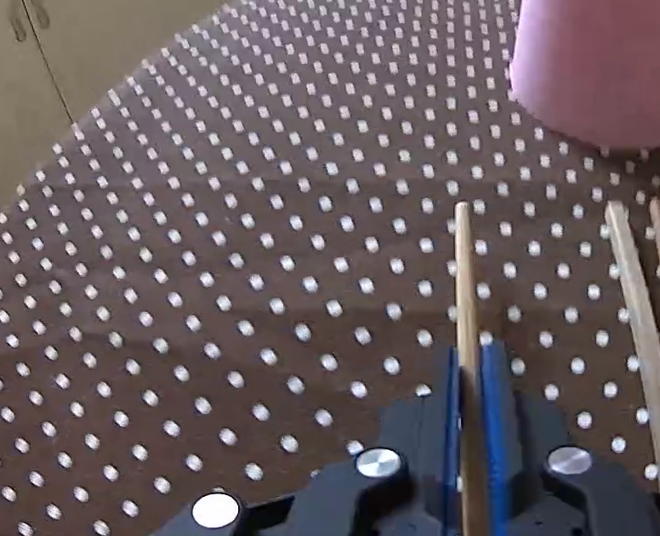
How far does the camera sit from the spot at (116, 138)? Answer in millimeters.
214 mm
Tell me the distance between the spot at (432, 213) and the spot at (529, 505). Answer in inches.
4.5 in
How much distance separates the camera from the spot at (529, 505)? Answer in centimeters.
7.1 cm
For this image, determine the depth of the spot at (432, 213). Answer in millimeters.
170 mm
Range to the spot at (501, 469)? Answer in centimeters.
7.9 cm
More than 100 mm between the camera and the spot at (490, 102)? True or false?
True
